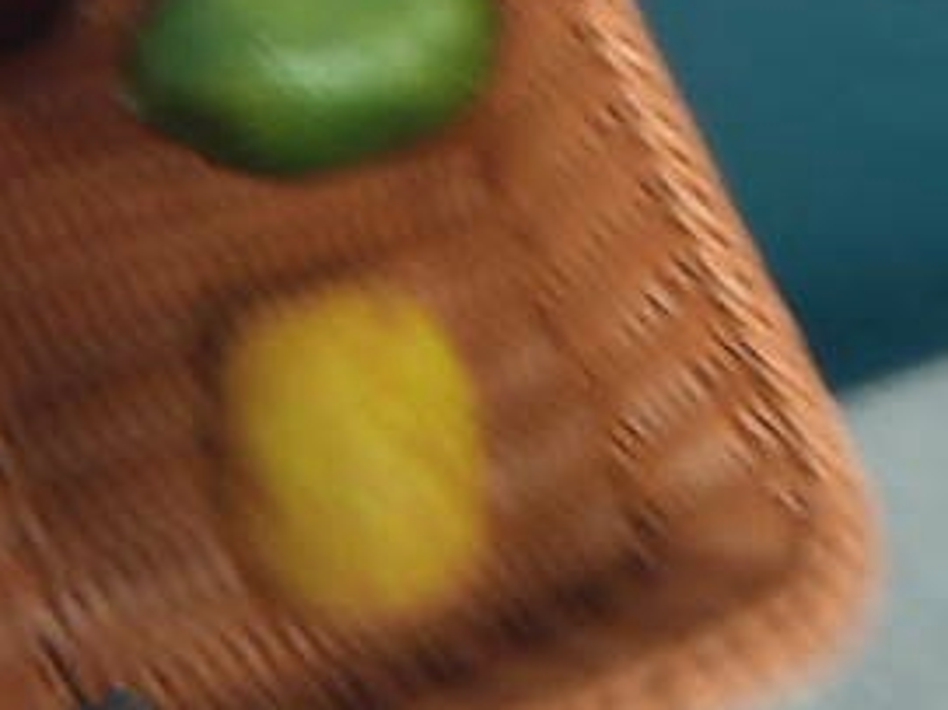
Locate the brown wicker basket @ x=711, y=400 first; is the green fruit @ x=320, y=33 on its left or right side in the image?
left
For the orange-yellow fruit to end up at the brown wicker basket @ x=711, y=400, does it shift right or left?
right
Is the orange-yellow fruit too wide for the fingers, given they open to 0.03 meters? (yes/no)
yes
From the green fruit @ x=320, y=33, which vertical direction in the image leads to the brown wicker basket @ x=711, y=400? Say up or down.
down
